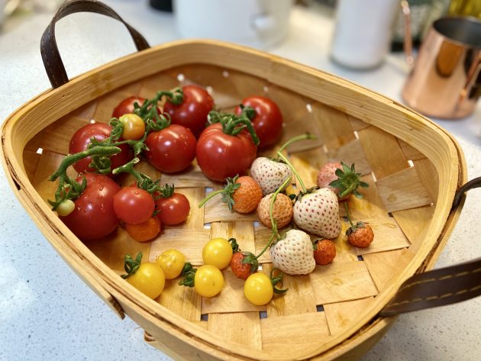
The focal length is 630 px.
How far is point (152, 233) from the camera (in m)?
0.464
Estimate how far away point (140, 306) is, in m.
0.367
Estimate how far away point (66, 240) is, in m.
0.390
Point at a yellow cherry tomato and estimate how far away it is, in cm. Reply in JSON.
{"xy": [148, 279], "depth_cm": 42.1}
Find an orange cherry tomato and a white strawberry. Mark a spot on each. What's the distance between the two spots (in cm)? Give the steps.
Orange cherry tomato: at (144, 230), depth ≈ 45.9 cm
White strawberry: at (318, 213), depth ≈ 45.0 cm
Gap across the image ≈ 12.5 cm
Depth gap = 45.9 - 45.0 = 0.9 cm
Total distance = sqrt(gap across the image^2 + depth gap^2) = sqrt(12.5^2 + 0.9^2) = 12.5 cm
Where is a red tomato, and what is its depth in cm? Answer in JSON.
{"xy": [94, 209], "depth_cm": 44.0}
